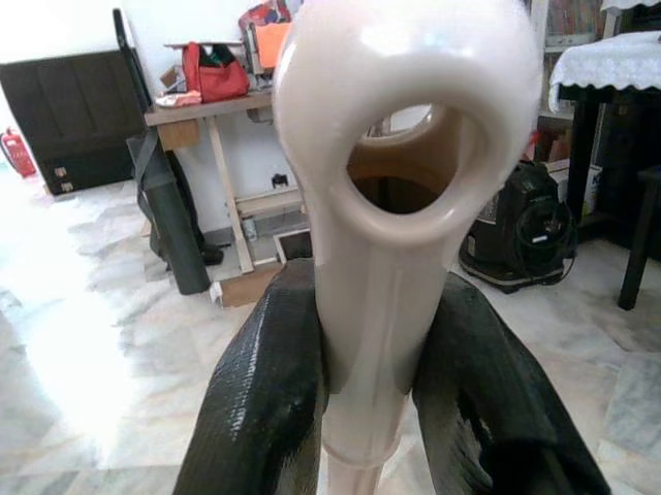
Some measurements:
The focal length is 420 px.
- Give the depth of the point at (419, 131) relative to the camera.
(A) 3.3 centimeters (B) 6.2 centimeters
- B
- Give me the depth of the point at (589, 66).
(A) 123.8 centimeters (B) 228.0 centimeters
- A
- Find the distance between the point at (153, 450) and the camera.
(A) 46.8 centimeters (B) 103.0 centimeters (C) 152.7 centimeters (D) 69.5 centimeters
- B
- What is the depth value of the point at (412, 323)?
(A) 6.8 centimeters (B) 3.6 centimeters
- A
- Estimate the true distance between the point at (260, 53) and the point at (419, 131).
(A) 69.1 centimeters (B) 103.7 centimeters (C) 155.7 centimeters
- C
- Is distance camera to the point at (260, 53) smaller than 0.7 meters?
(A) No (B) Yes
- A
